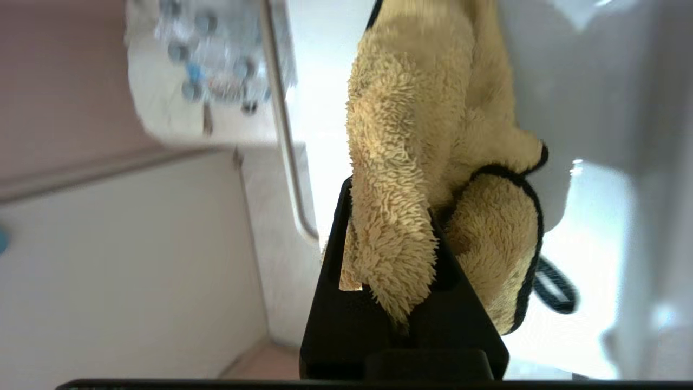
I'd like the distance from the camera to pixel 554,279. A rough figure will do. 22 centimeters
